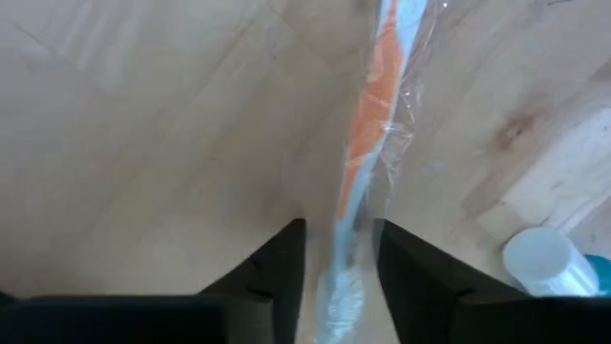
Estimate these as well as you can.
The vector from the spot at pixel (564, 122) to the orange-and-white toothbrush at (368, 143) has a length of 7.2 centimetres.
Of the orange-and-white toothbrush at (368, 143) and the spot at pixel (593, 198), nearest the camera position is the orange-and-white toothbrush at (368, 143).
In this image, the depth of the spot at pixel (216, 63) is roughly 8.8 centimetres.
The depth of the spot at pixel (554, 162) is 11.2 centimetres.
